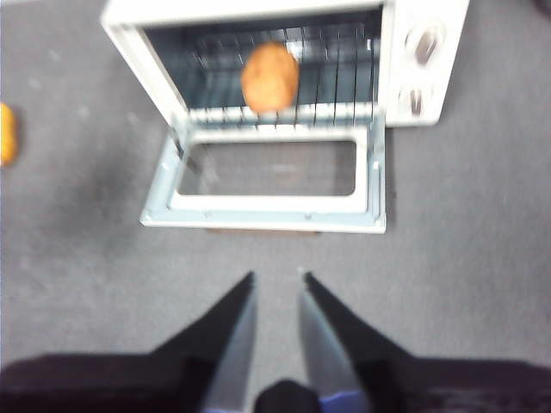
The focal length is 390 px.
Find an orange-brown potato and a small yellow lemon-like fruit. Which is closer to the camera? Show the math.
Orange-brown potato: at (269, 77), depth ≈ 43.7 cm
Small yellow lemon-like fruit: at (5, 132), depth ≈ 61.4 cm
Comparison: 43.7 < 61.4
Closer to the camera: orange-brown potato
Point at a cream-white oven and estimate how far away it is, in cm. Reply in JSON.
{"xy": [448, 26], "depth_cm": 36.9}
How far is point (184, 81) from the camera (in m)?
0.483
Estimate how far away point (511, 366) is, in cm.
5.8
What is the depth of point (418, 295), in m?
0.424
